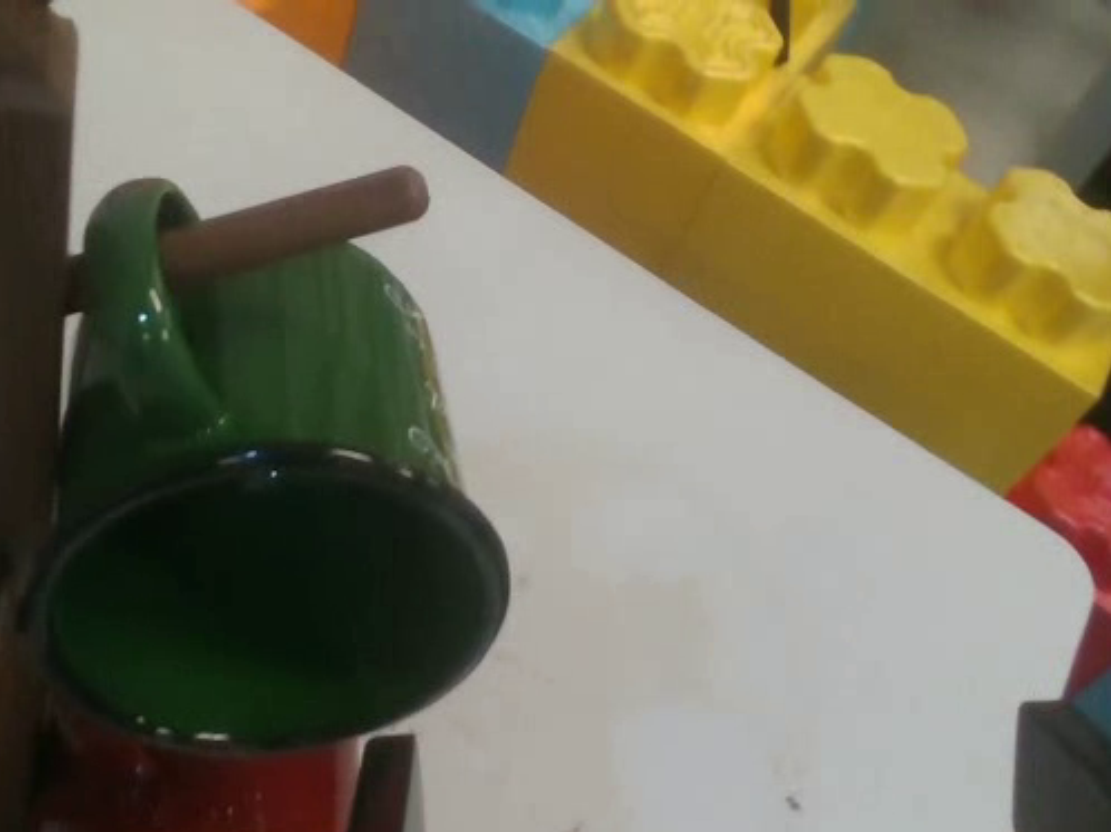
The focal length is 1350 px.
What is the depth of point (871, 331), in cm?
97.4
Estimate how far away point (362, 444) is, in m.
0.232
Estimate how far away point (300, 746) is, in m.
0.279
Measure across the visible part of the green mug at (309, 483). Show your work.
Physical size ~ 7.7 cm
Edge pixels: (62, 445), (479, 510)
Size in the image = sqrt((479 - 62)**2 + (510 - 445)**2) = 422 px
